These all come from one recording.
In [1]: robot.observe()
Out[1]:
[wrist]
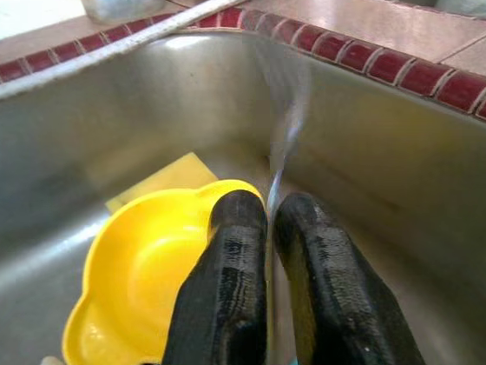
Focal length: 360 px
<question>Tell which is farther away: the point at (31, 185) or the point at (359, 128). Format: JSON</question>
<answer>{"estimate": "point at (31, 185)"}</answer>
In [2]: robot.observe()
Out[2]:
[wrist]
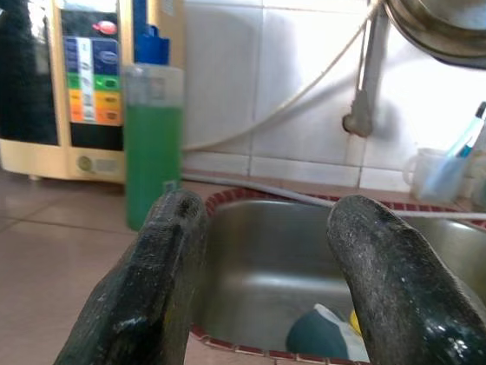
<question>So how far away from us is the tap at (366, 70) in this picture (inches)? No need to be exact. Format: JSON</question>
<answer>{"estimate_in": 21}</answer>
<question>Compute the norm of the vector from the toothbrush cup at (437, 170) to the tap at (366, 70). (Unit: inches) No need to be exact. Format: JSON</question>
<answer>{"estimate_in": 7}</answer>
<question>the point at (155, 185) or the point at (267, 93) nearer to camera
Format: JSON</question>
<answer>{"estimate": "point at (155, 185)"}</answer>
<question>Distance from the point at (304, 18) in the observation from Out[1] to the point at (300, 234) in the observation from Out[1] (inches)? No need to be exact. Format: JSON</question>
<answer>{"estimate_in": 8}</answer>
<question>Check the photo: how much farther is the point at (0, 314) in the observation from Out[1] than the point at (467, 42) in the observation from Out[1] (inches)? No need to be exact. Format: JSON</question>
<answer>{"estimate_in": 4}</answer>
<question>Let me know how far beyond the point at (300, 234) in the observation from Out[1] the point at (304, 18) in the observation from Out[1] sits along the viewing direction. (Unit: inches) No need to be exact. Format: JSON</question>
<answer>{"estimate_in": 6}</answer>
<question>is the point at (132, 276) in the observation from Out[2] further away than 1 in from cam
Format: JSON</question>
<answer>{"estimate": true}</answer>
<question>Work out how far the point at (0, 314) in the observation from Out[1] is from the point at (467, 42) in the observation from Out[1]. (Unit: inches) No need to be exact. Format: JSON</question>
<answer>{"estimate_in": 15}</answer>
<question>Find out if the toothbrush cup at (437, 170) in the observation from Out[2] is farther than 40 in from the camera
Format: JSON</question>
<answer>{"estimate": false}</answer>
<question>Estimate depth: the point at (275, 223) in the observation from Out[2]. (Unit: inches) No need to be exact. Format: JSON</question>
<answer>{"estimate_in": 22}</answer>
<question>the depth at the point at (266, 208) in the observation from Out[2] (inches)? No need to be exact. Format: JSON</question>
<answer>{"estimate_in": 21}</answer>
